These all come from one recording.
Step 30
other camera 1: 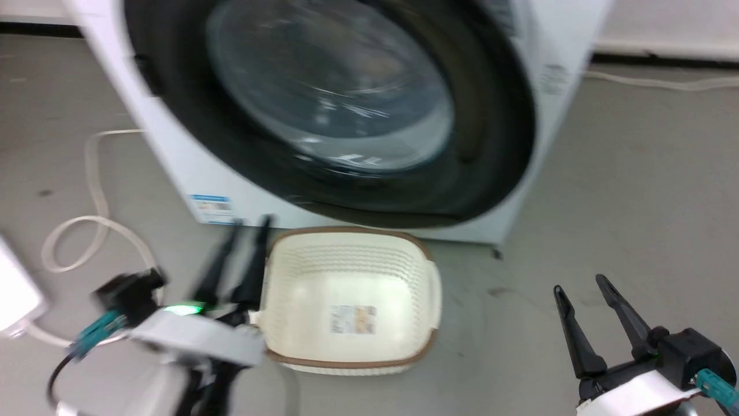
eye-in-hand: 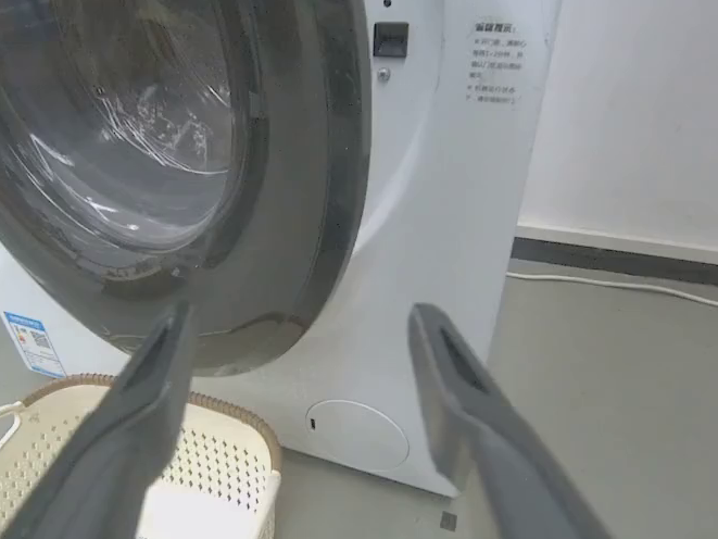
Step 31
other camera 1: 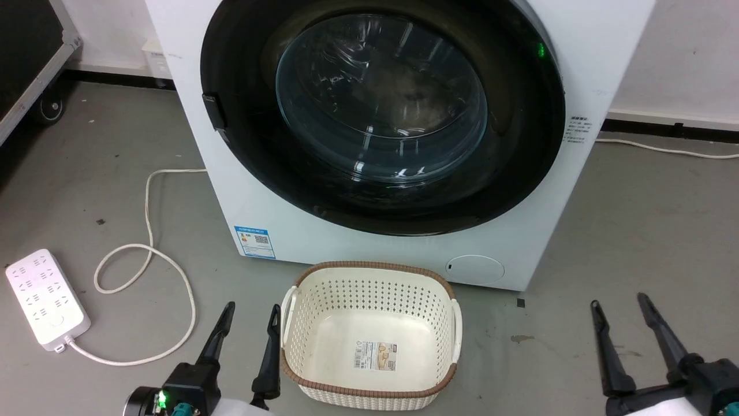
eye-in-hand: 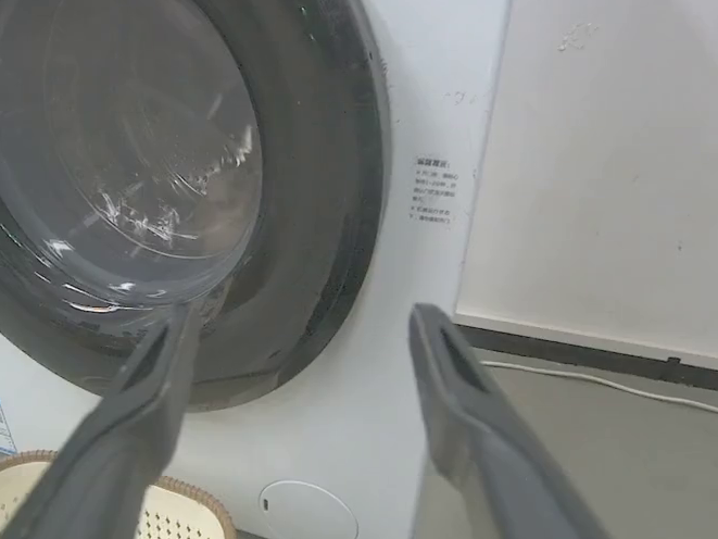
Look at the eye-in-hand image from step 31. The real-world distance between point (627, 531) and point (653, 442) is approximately 21.0 centimetres.
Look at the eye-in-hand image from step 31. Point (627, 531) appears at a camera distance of 71.2 centimetres.
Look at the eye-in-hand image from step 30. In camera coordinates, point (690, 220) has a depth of 89.9 centimetres.
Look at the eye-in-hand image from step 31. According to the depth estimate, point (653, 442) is 87.5 centimetres from the camera.
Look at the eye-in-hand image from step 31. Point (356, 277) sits 38.1 centimetres from the camera.
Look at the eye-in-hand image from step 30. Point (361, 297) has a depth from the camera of 46.1 centimetres.
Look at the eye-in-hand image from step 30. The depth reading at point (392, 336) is 47.8 centimetres.
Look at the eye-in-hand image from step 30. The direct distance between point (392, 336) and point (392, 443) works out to 14.8 centimetres.
